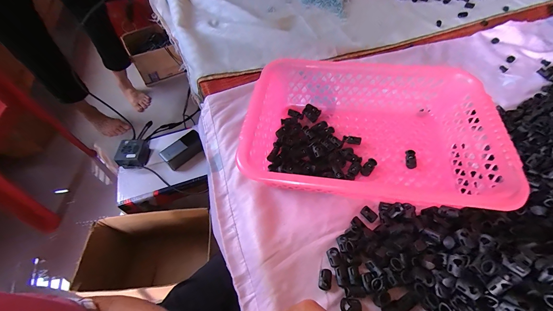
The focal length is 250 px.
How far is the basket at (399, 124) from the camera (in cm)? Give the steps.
Endpoints: (236, 152), (523, 165)
Real span: about 39.4 cm
Apparent span = sqrt((523 - 236)^2 + (165 - 152)^2) = 287 px
Depth = focal length * real span / apparent span = 250 * 39.4 / 287 = 34.3 cm
